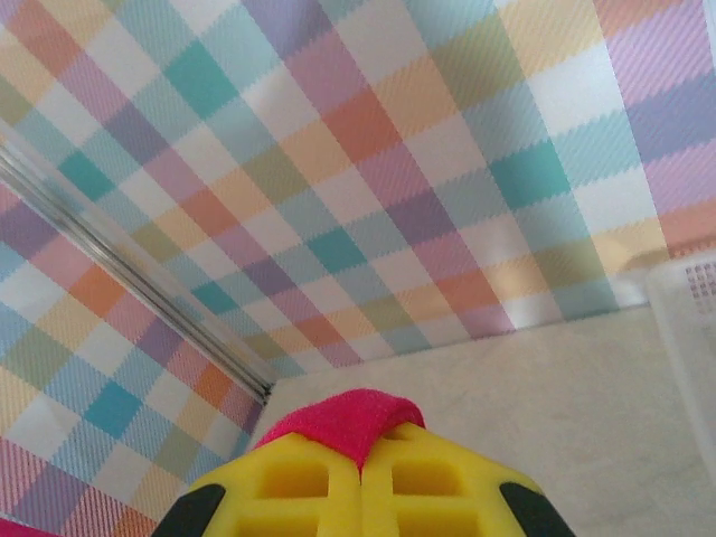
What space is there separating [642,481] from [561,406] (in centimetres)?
14.4

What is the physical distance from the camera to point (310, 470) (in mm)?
71

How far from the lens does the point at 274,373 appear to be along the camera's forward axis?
113.8cm

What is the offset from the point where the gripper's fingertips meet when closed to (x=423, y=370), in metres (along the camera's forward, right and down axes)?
(0.792, 0.141, 0.168)

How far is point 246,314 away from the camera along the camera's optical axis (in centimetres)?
100.1

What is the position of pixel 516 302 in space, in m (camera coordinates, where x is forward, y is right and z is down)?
(0.779, 0.290, 0.058)

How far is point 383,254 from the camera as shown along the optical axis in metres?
0.781

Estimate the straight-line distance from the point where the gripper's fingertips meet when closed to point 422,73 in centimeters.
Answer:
55.3

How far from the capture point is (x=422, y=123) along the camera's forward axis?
0.603m

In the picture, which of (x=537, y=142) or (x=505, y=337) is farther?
(x=505, y=337)

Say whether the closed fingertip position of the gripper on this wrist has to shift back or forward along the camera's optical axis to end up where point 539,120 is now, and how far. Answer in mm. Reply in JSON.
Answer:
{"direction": "forward", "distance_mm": 470}

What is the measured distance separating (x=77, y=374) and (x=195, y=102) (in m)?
0.566

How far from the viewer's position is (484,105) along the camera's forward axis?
0.567 metres

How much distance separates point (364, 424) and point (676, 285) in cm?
70.1

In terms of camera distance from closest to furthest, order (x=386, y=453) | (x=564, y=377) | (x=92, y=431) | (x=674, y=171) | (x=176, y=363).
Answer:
(x=386, y=453) < (x=674, y=171) < (x=564, y=377) < (x=92, y=431) < (x=176, y=363)

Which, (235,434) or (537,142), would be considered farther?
(235,434)

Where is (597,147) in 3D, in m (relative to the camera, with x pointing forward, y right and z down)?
(0.569, 0.320, -0.160)

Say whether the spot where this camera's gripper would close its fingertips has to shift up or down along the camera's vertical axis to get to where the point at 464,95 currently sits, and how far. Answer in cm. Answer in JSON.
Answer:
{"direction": "up", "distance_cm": 26.0}

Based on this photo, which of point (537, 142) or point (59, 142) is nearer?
point (537, 142)

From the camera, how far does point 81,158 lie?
79.7 cm

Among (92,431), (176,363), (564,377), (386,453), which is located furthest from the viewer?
(176,363)

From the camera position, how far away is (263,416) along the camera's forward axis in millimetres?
1079

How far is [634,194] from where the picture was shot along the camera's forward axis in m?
0.598

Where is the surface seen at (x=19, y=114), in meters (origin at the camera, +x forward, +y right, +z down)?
(0.766, -0.586, -0.273)

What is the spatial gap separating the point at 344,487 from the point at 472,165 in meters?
0.617

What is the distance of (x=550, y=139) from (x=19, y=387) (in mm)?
937

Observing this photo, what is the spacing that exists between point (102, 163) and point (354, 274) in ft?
1.651
